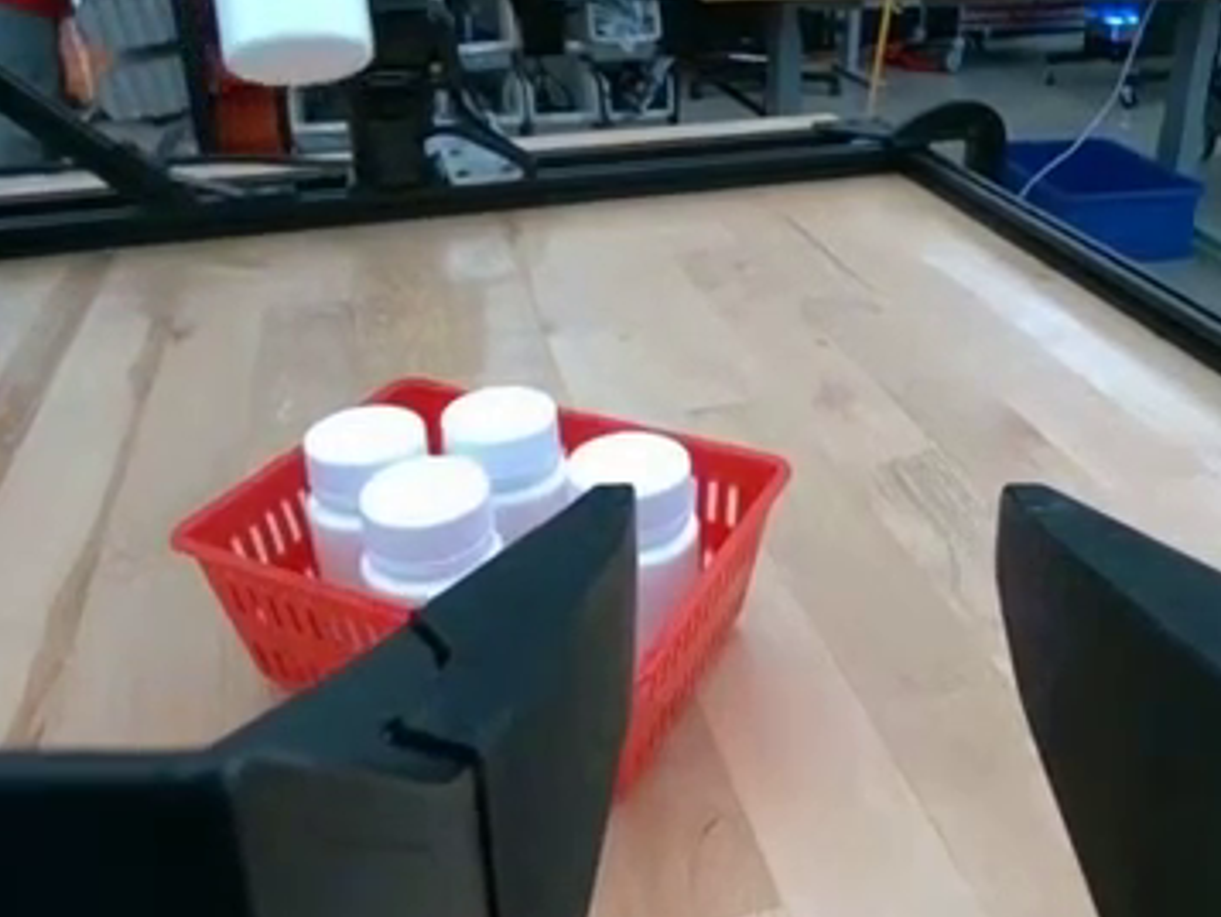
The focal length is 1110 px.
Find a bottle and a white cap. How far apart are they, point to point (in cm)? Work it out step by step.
Bottle: at (637, 456), depth ≈ 32.0 cm
White cap: at (371, 436), depth ≈ 33.1 cm
Gap across the image ≈ 8.1 cm
Depth gap = 33.1 - 32.0 = 1.1 cm
Total distance = √(gap across the image² + depth gap²) = √(8.1² + 1.1²) = 8.2 cm
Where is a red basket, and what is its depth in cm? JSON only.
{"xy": [309, 621], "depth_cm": 30.1}
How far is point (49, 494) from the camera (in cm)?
42.9
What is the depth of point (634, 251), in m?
0.664
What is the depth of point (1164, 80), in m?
3.787
